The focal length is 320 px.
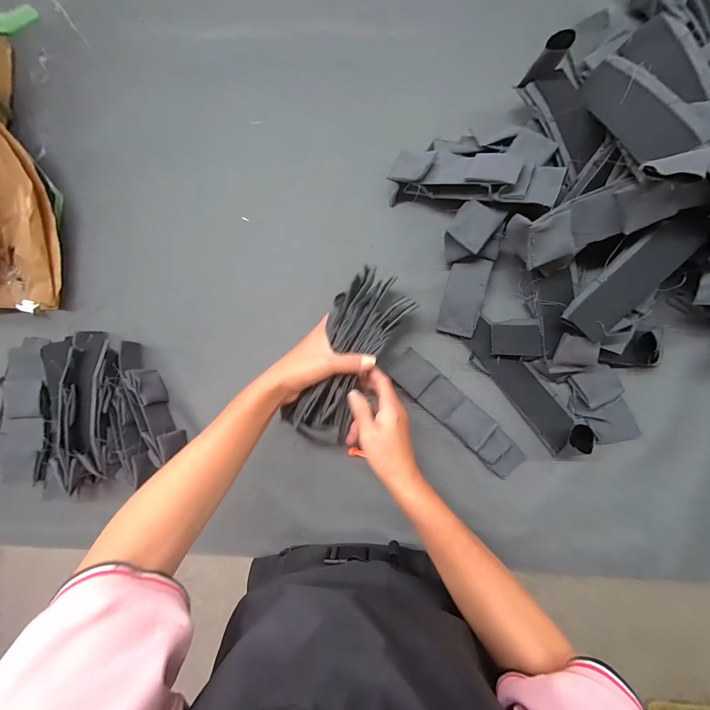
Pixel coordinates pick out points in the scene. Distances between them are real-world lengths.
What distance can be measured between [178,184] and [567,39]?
1.802 feet

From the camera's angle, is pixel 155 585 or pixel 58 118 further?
pixel 58 118

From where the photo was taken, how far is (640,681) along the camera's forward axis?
108.7 centimetres

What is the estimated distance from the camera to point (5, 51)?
0.53 meters

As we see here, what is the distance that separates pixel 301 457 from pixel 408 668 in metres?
0.32

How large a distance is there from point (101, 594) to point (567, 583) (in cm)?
148.3

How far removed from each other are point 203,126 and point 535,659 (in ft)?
2.56

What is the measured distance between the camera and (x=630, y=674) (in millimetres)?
1080

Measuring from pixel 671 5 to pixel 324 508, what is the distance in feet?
2.34

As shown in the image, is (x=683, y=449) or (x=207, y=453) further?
(x=683, y=449)

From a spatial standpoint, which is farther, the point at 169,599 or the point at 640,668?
the point at 640,668

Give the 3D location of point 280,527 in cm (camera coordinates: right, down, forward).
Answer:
(-11.0, 25.4, 46.7)

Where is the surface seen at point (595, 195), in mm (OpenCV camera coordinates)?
(245, -163, 323)

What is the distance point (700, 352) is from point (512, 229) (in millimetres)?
272

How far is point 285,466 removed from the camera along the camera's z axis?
1.584 feet

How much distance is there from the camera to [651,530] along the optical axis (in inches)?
15.39

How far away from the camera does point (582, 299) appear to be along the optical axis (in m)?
0.34

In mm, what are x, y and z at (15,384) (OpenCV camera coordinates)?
(-511, 45, 476)

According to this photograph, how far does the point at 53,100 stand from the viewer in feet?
1.70

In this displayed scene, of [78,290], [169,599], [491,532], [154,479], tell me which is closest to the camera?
[169,599]

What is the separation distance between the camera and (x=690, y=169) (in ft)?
0.84

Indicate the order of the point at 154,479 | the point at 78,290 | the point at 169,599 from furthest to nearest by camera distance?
the point at 78,290, the point at 154,479, the point at 169,599

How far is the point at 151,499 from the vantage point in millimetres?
271
